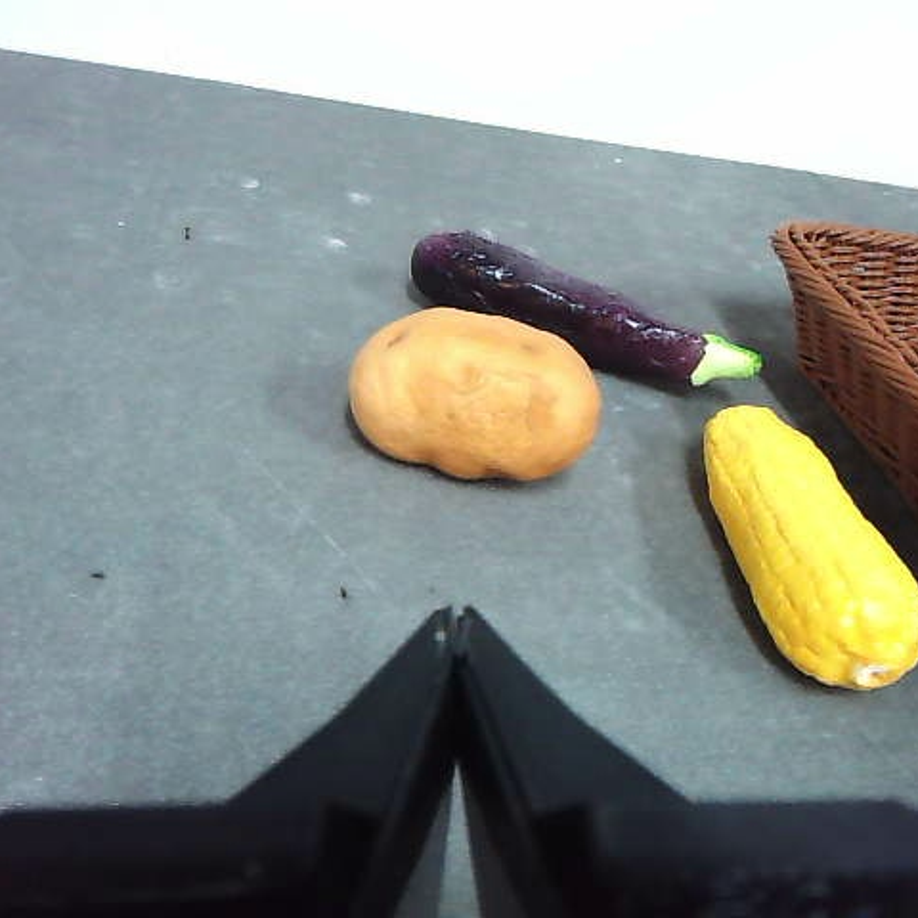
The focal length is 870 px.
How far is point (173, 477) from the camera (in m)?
0.300
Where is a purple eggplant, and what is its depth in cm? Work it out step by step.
Position in the image: (459, 268)
Edges: (413, 251), (731, 378)
Span in pixels = √((731 − 413)² + (378 − 251)²) = 342 px
Real span ≈ 16.1 cm
Depth = focal length × real span ÷ span in pixels = 870 × 16.1 ÷ 342 = 41.0 cm
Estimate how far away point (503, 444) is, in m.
0.304
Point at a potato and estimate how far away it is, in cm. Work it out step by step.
Position in the image: (463, 393)
Edges: (351, 375), (600, 418)
Span in pixels = √((600 − 351)² + (418 − 375)²) = 253 px
Real span ≈ 9.2 cm
Depth = focal length × real span ÷ span in pixels = 870 × 9.2 ÷ 253 = 31.6 cm
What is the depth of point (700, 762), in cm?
24.7
